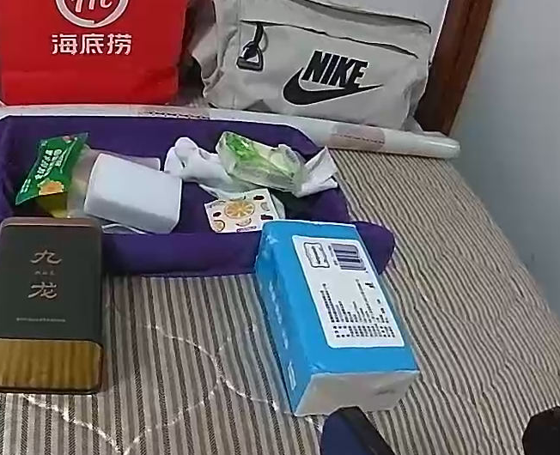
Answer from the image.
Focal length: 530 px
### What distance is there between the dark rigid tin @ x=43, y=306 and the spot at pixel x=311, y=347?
7.0 inches

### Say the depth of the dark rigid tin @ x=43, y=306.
About 12.1 inches.

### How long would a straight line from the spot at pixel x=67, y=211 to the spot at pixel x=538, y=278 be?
~27.0 inches

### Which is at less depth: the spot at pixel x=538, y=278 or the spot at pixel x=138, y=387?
The closer one is the spot at pixel x=138, y=387.

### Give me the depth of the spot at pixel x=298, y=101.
Roughly 26.6 inches from the viewpoint.

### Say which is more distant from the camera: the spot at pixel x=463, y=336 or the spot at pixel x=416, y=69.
The spot at pixel x=416, y=69, I'd say.

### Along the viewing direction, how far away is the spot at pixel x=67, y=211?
Its depth is about 17.0 inches.

